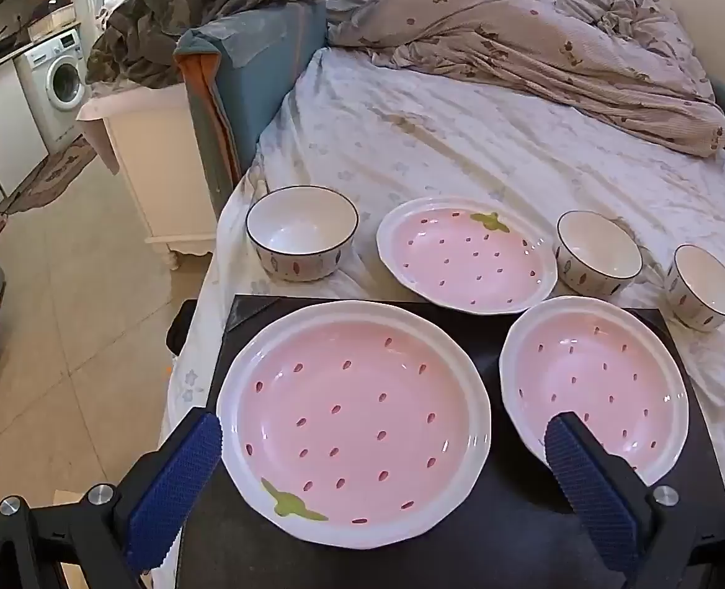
In camera coordinates, the spot at (158,492) has a depth of 6.9 cm.
The depth of the spot at (600,292) is 36.3 cm.
The camera is separated from the spot at (280,110) by 65.6 cm.
Measured from the camera, the spot at (523,48) is 82.5 cm away.
The distance between the lens and the spot at (288,469) is 25.2 cm.
